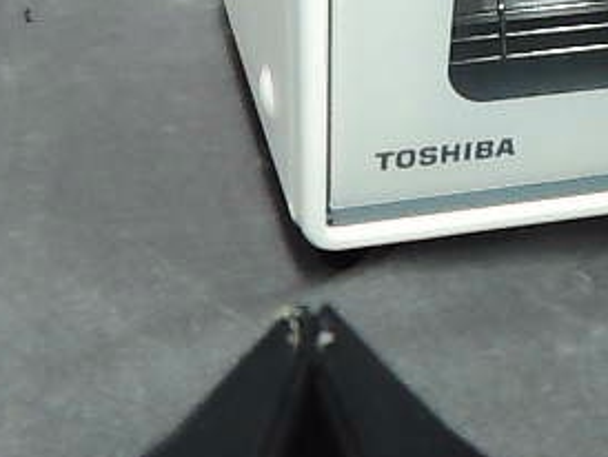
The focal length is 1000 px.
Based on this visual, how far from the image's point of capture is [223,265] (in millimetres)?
324

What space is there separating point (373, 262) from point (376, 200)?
0.142 ft

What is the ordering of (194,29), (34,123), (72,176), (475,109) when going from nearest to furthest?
(475,109) → (72,176) → (34,123) → (194,29)

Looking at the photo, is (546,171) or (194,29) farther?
(194,29)

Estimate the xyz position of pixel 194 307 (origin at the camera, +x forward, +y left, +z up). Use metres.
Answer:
(0.308, 0.033, -0.024)

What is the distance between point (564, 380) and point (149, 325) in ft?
0.39

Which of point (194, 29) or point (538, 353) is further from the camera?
point (194, 29)

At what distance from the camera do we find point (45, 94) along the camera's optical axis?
41.2cm

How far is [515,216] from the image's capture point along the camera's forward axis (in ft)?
0.96

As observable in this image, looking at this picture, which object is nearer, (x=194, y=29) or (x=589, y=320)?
(x=589, y=320)

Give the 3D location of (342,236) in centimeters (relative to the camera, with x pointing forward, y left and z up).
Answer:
(28.7, -1.1, -0.2)

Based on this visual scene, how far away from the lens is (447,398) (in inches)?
10.96

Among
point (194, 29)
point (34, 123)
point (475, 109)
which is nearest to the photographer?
point (475, 109)

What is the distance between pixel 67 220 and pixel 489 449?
16.1cm

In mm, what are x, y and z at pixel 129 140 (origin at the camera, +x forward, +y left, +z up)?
(383, 66, 33)

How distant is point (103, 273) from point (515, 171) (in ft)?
0.43

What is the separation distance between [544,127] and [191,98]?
0.564ft

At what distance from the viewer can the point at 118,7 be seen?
1.571 feet

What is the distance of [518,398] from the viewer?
27.8cm

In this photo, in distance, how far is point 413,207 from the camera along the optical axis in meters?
0.29

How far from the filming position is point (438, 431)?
0.317 feet

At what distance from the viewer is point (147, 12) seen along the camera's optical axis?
0.47 metres

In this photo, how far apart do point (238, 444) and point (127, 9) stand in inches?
16.13
